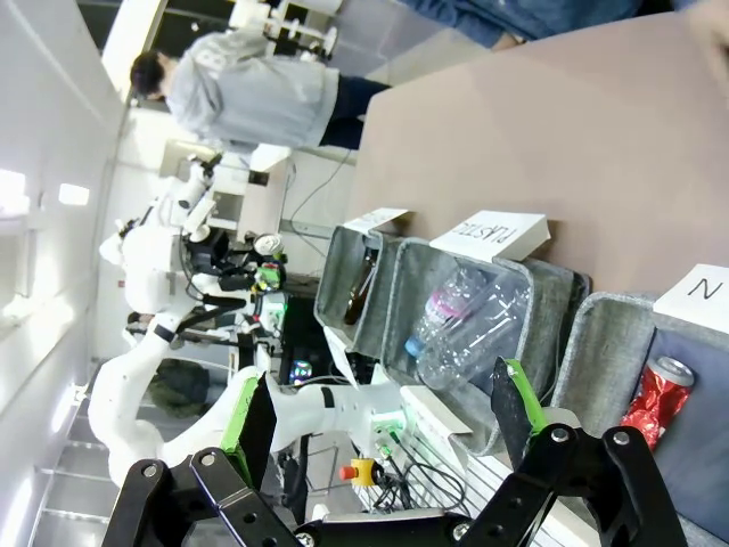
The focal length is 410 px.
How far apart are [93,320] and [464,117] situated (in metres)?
5.515

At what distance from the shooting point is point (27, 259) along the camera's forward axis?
2500 millimetres

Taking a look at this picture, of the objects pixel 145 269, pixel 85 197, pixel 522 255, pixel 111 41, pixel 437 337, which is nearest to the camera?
pixel 522 255

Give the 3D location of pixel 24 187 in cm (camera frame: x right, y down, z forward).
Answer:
(-249.0, -68.6, 224.9)

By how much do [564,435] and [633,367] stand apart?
330mm

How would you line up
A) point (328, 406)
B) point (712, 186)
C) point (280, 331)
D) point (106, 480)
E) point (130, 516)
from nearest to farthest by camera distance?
point (130, 516) < point (712, 186) < point (328, 406) < point (280, 331) < point (106, 480)

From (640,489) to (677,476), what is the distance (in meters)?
0.340

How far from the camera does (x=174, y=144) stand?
192.23 inches

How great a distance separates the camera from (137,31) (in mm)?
4240

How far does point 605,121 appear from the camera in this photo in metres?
0.416

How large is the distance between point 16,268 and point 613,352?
3468 mm

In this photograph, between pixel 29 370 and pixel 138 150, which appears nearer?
pixel 29 370

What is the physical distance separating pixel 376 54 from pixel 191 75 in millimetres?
2498

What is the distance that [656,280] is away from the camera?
349 millimetres

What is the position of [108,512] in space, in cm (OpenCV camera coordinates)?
(-205.8, 185.1, 251.5)

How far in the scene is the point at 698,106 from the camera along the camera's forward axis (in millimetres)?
300

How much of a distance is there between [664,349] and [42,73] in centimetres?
346.9

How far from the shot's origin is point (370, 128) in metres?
1.023

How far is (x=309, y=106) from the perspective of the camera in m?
1.397

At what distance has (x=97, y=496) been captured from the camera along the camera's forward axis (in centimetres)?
262.3

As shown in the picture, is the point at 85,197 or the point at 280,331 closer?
the point at 280,331

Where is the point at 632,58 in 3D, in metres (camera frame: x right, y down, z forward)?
(0.319, -0.266, 0.371)

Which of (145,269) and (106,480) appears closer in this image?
(145,269)
